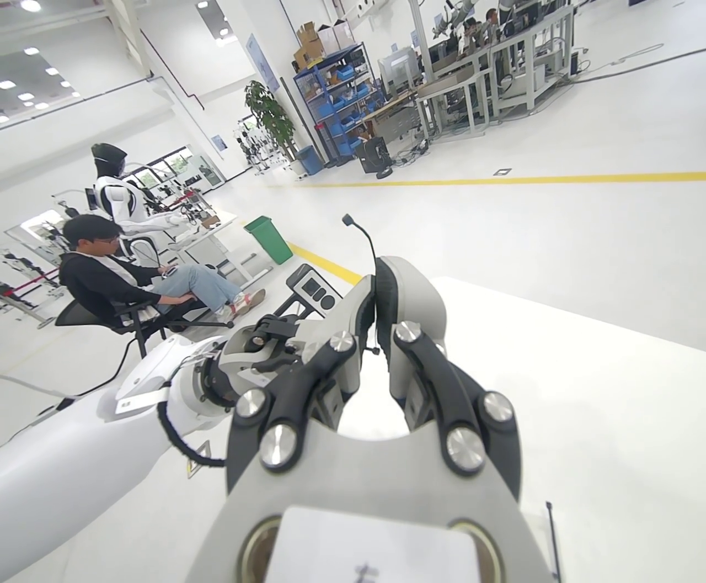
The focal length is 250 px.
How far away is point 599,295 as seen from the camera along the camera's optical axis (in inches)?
43.42

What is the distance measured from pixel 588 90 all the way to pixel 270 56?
460.3 centimetres

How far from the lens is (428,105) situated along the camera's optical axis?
375.0cm

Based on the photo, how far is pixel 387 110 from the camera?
3.630 metres

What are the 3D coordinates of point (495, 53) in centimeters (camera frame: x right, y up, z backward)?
(148.6, 268.1, -301.3)

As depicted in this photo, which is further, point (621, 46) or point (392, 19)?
point (392, 19)

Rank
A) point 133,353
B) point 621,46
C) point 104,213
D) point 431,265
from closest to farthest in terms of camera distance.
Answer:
point 431,265 < point 104,213 < point 133,353 < point 621,46

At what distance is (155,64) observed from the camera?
4986mm

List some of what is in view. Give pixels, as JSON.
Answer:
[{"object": "zip tie", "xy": [367, 237]}]

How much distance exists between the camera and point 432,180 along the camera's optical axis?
276.7 cm

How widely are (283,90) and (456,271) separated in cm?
475.2

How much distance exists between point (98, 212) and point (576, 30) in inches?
281.64

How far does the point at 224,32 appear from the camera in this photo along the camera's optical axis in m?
5.214

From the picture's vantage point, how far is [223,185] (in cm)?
591.7

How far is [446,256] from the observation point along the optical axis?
5.609 ft

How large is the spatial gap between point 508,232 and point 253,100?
5.250 m

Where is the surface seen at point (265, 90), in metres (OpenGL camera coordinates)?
(-2.041, 3.419, -4.604)

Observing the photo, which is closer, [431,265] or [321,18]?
[431,265]
